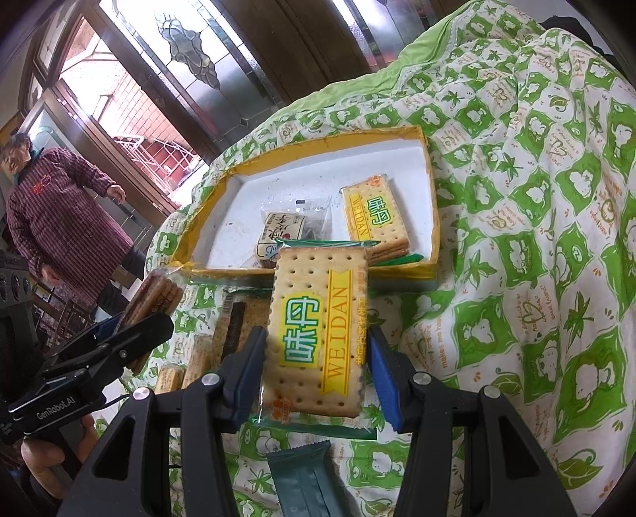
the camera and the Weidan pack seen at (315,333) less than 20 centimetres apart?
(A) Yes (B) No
A
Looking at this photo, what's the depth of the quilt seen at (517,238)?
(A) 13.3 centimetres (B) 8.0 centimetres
A
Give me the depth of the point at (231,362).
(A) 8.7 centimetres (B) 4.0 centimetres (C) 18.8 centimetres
A
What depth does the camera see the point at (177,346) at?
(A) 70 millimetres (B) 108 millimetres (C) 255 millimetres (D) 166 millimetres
C
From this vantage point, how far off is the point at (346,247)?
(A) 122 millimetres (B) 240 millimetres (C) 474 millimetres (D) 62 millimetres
A
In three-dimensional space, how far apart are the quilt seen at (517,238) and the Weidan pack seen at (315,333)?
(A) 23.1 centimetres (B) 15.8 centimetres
B
